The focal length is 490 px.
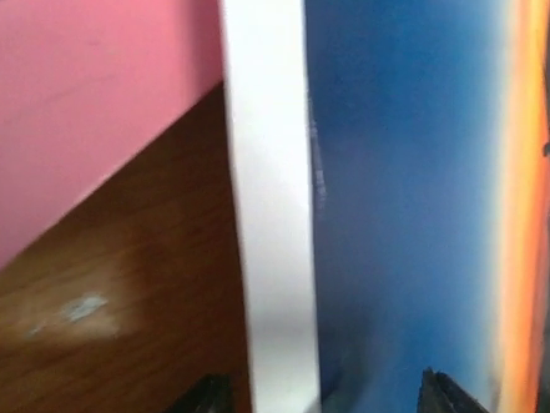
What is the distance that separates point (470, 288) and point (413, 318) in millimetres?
35

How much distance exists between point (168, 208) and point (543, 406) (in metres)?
0.221

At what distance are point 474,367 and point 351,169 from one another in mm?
101

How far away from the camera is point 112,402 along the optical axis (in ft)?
0.273

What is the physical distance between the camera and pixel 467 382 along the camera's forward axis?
0.158m

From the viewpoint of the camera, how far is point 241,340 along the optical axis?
100mm

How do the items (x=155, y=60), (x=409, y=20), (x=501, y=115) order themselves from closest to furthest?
(x=155, y=60), (x=409, y=20), (x=501, y=115)

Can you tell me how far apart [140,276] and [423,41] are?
0.086 metres

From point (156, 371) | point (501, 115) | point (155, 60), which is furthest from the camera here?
point (501, 115)

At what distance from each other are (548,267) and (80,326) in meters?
0.191

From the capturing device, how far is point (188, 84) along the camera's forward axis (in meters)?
0.068

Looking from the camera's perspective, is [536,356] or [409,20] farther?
[536,356]

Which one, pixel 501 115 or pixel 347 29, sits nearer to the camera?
pixel 347 29

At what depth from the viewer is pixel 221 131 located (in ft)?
0.300

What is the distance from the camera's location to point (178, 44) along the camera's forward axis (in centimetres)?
6.6

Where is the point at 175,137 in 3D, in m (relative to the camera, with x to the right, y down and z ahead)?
(-0.017, -0.012, 0.086)

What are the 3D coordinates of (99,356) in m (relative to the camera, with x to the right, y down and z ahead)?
(-0.028, 0.024, 0.081)

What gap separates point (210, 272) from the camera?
0.093m

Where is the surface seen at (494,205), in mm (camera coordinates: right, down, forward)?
(73, 0, 156)

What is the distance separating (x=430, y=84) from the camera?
122mm

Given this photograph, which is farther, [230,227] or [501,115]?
[501,115]

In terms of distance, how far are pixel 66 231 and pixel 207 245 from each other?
25mm

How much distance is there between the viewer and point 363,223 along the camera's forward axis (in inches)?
4.25
